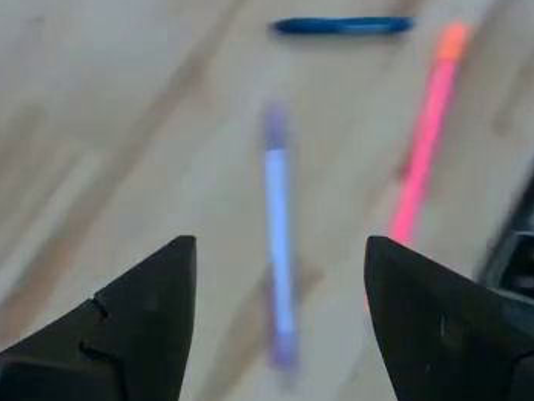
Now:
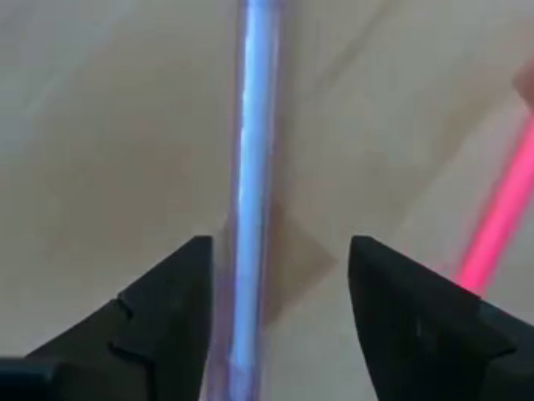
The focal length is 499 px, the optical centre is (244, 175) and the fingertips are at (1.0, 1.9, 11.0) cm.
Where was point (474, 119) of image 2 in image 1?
[376, 194]
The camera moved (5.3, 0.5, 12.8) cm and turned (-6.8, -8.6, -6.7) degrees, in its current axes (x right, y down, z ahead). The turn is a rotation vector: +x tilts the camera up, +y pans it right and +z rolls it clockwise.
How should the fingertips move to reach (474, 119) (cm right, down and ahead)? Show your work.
In image 1: (376, 194)
Lens distortion: small
Without the rotation = (376, 194) rotated by (6.8, 8.6, 6.7) degrees = (460, 155)
Disparity in y = 155 - 119 = 36 px
Pixels from centre = 155 - 175 = -20 px
Depth = (focal length * move down - pixels from centre * move ahead) / disparity = (499 * 0.5 - (-20) * 12.8) / 36 = (249.5 - (-256)) / 36 = 505.5 / 36 = 14.0 cm
Right of the camera = (x - centre x) * depth / focal length = (474 - 244) * 14.0 / 499 = 6.5 cm
Down from the camera = (y - centre y) * depth / focal length = (119 - 175) * 14.0 / 499 = -1.6 cm
From the fingertips = (right, down, depth) - fingertips = (6.5, -1.6, 14.0) - (1.0, 1.9, 11.0) = (5.5, -3.5, 3.0) cm
Between the fingers? no
